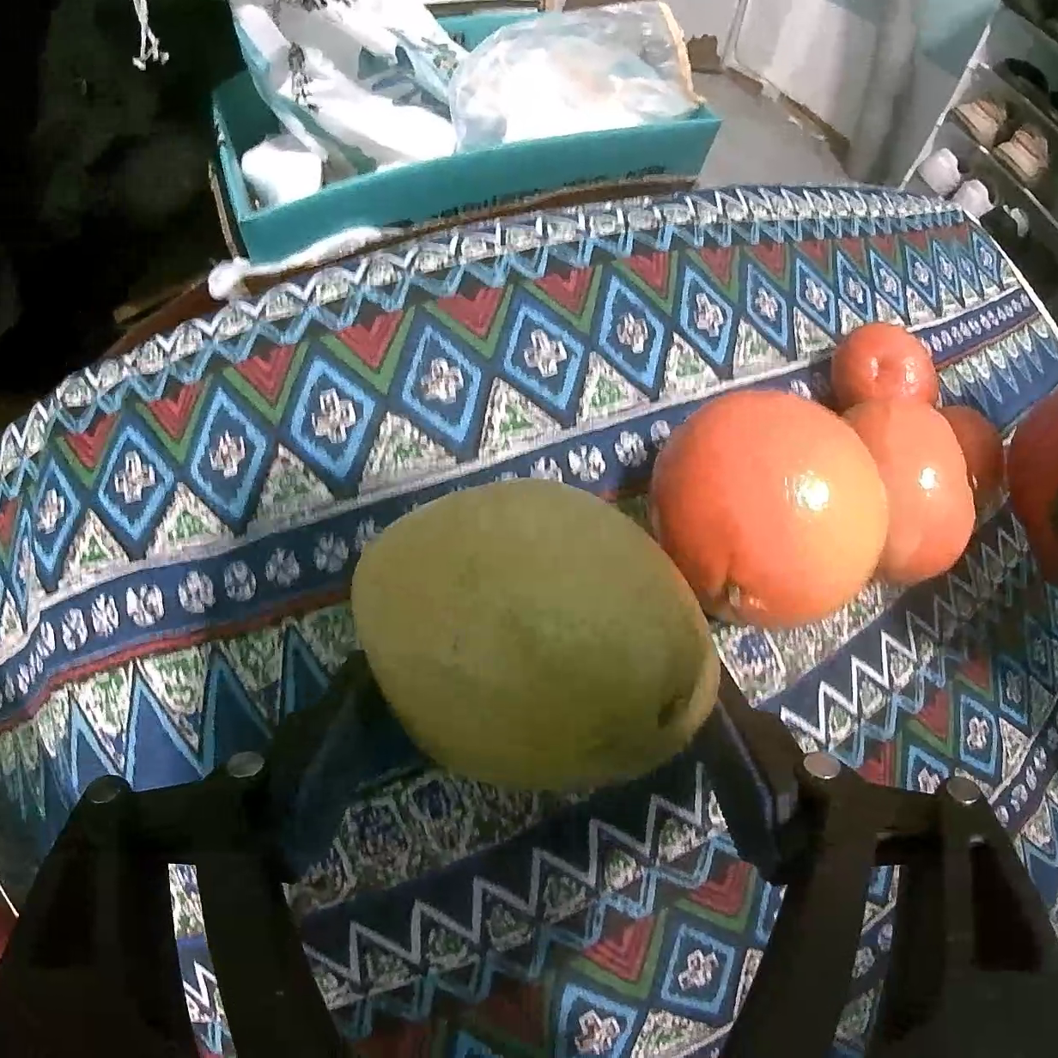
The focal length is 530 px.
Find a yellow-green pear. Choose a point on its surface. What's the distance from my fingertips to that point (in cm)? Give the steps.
Where the fingertips would meet: at (529, 658), depth ≈ 13.1 cm
Yellow-green pear: at (531, 634), depth ≈ 8.3 cm
Ahead = object depth - fingertip depth = 8.3 - 13.1 = -4.8 cm
Right of the fingertips ≈ 0.0 cm
Down from the fingertips ≈ -1.7 cm
Total distance = sqrt(ahead^2 + right^2 + down^2) = sqrt((-4.8)^2 + 0.0^2 + (-1.7)^2) = 5.1 cm
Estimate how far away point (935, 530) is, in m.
0.125
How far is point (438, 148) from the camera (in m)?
0.284
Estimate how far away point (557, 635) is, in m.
0.083
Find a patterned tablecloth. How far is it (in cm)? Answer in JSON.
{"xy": [329, 423], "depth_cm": 15.2}
